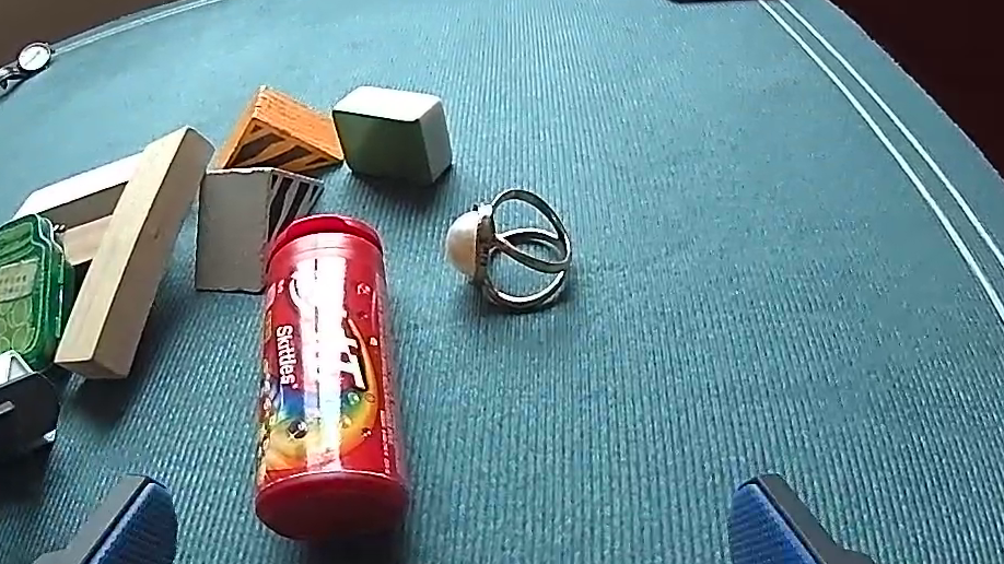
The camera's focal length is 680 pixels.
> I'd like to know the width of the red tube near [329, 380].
3.2 cm.
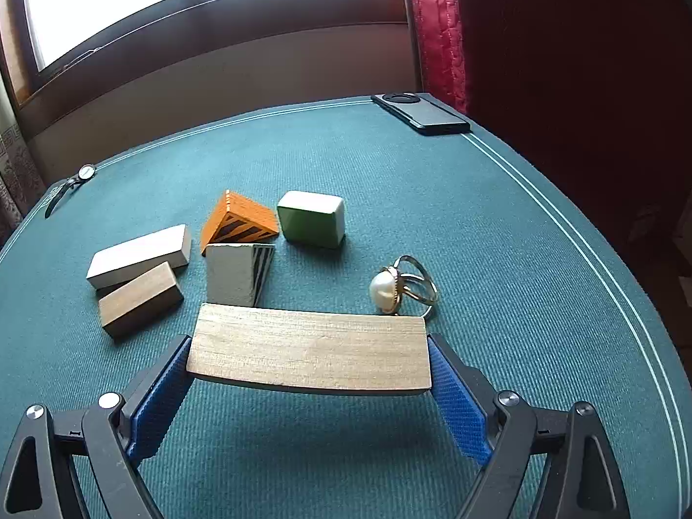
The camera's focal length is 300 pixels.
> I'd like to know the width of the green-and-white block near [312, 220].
4.4 cm.
